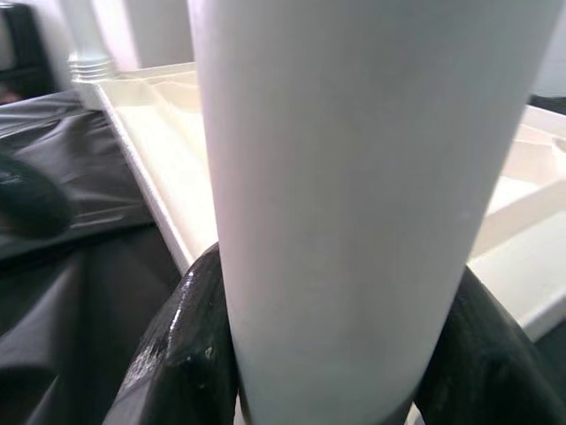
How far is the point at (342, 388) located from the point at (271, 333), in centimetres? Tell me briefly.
About 1.5 centimetres apart.

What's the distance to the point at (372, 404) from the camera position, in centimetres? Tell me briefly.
About 6.0 centimetres.

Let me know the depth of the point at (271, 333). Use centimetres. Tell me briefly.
About 5.7 centimetres from the camera.

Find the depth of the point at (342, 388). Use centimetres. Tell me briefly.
The point at (342, 388) sits about 5.8 centimetres away.

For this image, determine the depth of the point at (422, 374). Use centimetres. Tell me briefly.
6.3 centimetres, roughly.

